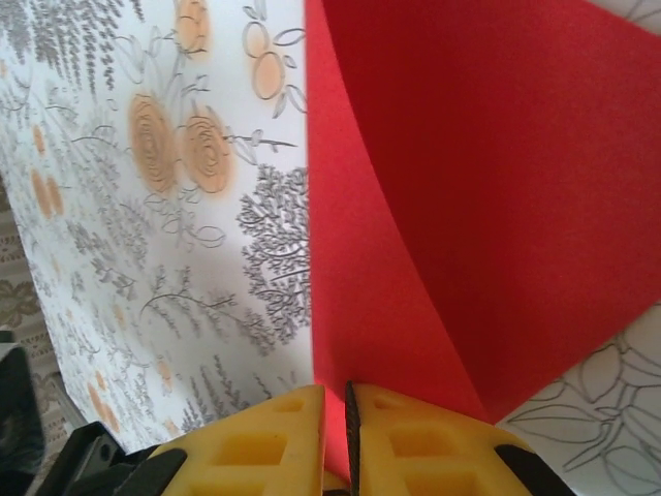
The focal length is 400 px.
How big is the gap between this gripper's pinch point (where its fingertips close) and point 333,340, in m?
0.016

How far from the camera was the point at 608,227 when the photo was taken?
61mm

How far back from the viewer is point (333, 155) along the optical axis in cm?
9.4

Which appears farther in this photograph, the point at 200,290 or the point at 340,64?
the point at 200,290

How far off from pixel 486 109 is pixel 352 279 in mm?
47

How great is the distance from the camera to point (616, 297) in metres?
0.064

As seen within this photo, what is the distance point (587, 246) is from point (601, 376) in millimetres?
25

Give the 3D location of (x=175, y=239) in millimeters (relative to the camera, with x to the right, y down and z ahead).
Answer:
(-67, -4, 171)

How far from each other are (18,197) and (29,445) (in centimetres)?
35.8

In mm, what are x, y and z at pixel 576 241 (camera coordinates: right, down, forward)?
(39, -1, 64)

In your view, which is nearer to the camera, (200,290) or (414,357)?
(414,357)

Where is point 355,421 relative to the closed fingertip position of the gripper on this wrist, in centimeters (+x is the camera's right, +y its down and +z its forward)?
(0.3, -0.4, -2.0)

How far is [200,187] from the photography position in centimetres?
14.6

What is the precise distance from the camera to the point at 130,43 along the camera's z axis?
153 millimetres

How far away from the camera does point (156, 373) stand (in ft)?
0.784

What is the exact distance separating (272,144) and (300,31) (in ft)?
0.099

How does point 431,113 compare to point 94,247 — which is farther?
point 94,247

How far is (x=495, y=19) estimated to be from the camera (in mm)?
63

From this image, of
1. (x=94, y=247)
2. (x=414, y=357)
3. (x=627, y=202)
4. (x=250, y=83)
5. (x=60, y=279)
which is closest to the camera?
(x=627, y=202)

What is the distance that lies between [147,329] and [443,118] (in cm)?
21.1

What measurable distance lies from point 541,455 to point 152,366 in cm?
22.0

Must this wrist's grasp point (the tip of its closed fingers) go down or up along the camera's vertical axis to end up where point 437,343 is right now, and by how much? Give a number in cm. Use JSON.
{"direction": "up", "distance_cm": 1.7}

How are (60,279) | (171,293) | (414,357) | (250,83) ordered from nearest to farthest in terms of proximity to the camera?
1. (414,357)
2. (250,83)
3. (171,293)
4. (60,279)

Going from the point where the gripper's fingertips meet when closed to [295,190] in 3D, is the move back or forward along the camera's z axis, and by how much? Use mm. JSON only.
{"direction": "forward", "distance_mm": 18}

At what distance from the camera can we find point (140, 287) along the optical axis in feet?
0.709

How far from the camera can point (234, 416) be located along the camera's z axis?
73mm

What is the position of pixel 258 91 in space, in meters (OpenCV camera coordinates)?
(-0.021, -0.043, 0.111)
